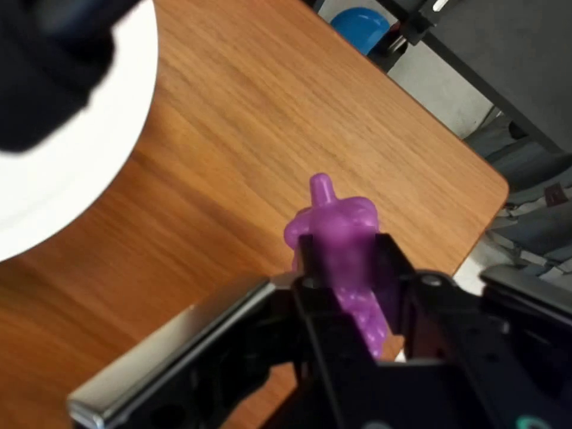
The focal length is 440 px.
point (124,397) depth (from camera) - 0.083m
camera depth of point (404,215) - 0.297m
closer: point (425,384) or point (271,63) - point (425,384)
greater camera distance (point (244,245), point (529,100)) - point (529,100)
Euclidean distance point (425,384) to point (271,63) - 0.236m
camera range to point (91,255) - 0.262m
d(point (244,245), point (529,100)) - 0.272m
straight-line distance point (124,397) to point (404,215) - 0.243m
